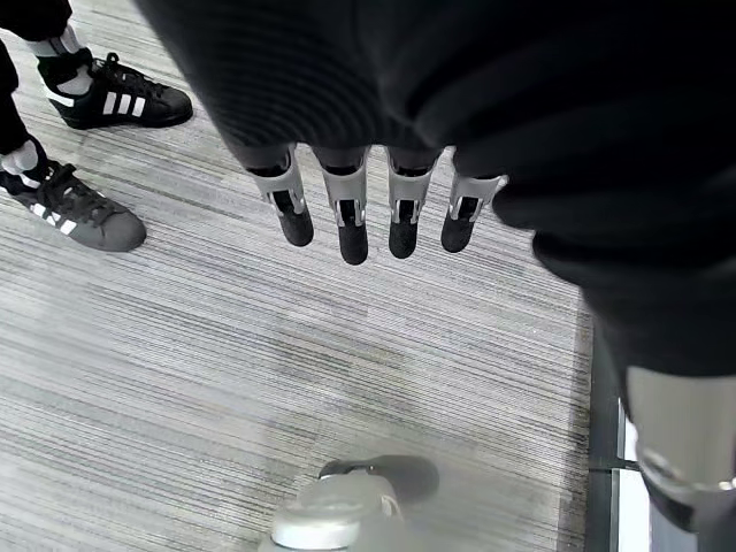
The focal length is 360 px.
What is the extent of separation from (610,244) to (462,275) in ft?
1.892

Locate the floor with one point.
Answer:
[230, 381]

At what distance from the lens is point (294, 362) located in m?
0.555

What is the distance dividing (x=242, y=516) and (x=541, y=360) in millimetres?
499

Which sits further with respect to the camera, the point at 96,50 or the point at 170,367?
the point at 96,50

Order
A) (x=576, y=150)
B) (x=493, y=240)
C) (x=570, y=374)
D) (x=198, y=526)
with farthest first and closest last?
(x=493, y=240)
(x=570, y=374)
(x=198, y=526)
(x=576, y=150)

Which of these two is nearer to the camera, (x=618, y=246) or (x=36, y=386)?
(x=618, y=246)

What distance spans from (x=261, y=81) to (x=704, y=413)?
10.6 centimetres

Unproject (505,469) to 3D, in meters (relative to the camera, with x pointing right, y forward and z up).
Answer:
(0.188, 0.525, -0.252)

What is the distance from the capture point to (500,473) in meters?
0.523

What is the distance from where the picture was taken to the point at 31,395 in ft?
1.689

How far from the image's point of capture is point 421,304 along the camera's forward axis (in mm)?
604

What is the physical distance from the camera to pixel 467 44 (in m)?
0.052

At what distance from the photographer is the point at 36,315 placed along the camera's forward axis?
0.546m

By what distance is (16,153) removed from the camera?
1.607ft

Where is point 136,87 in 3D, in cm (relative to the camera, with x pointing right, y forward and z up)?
(-43.1, 64.8, 37.5)

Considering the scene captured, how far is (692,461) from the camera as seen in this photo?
7.6cm

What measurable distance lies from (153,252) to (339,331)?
0.332 m
